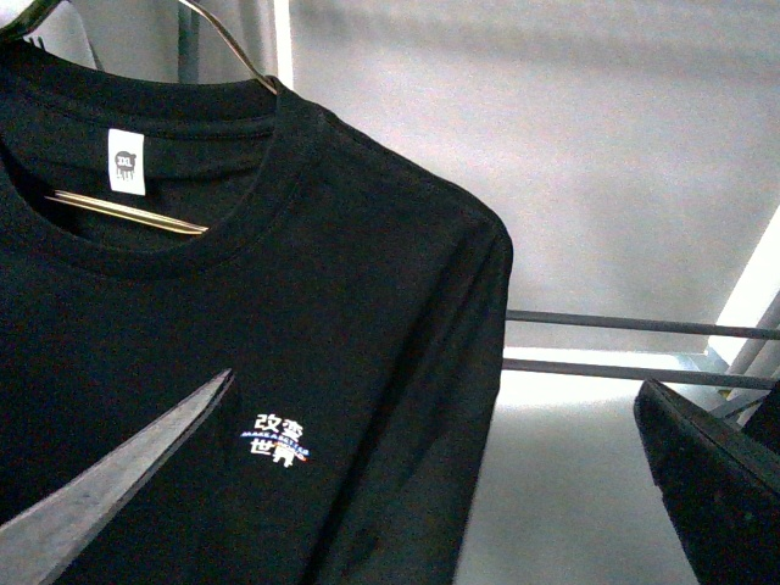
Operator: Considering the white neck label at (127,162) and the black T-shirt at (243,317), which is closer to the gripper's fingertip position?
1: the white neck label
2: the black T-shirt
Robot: 2
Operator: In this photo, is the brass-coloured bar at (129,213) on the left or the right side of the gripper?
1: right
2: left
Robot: 2
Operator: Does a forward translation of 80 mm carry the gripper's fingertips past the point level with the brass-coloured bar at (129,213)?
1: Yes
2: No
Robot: 2
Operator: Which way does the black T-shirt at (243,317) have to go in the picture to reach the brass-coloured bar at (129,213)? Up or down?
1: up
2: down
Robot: 1
